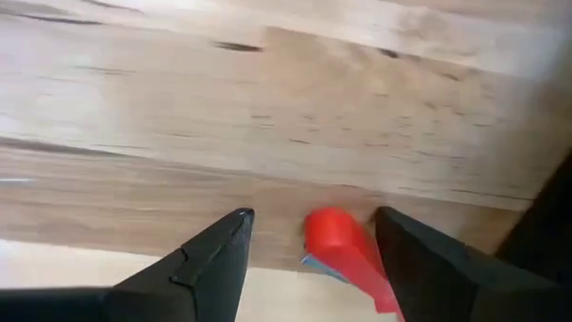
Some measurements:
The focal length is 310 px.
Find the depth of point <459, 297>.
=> Estimated at 6.2 centimeters.
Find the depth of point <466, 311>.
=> Estimated at 6.0 centimeters.
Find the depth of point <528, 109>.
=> Estimated at 8.8 centimeters.
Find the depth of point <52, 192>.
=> Estimated at 11.0 centimeters.
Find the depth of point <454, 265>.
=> Estimated at 6.4 centimeters.
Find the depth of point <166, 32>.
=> Estimated at 8.1 centimeters.
